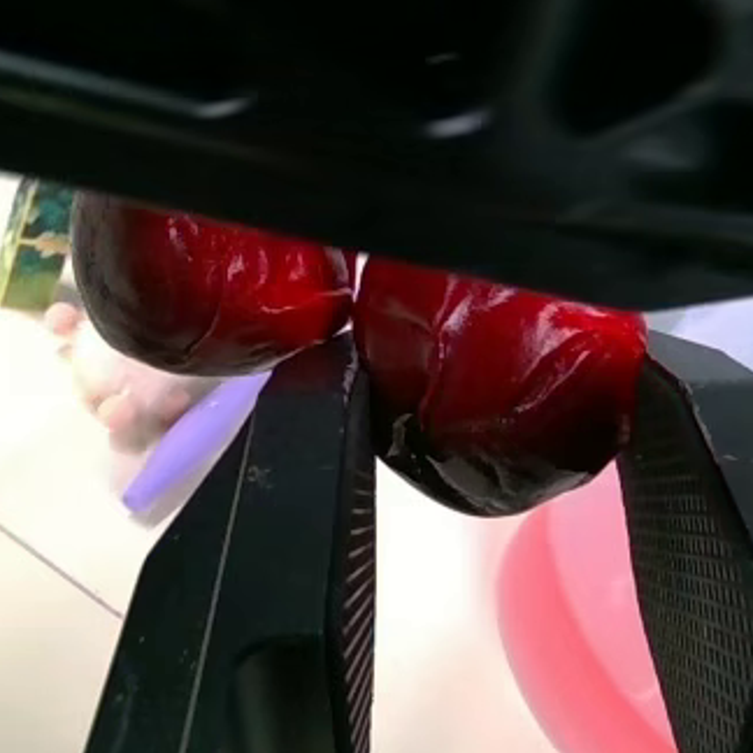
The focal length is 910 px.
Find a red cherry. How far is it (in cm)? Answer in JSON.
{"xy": [187, 293], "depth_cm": 8.5}
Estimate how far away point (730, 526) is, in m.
0.063
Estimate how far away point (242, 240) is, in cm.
8.5
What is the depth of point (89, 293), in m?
0.091
